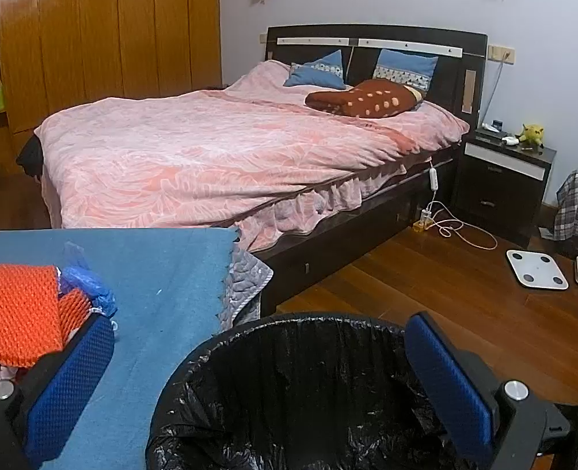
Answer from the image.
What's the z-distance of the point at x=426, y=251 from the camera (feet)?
5.0
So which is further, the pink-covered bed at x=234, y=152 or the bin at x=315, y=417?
pink-covered bed
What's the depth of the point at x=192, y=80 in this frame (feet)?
11.0
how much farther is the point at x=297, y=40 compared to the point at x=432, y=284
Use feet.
4.1
